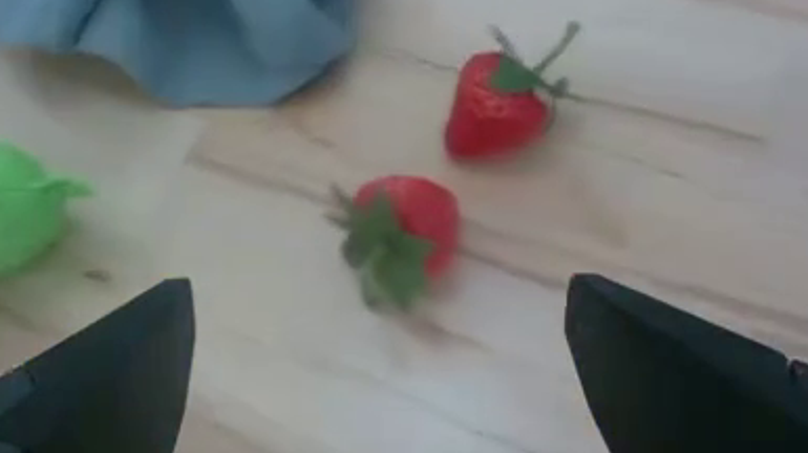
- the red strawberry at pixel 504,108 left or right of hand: Right
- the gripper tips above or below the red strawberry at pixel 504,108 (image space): Below
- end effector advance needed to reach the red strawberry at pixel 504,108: 107 millimeters
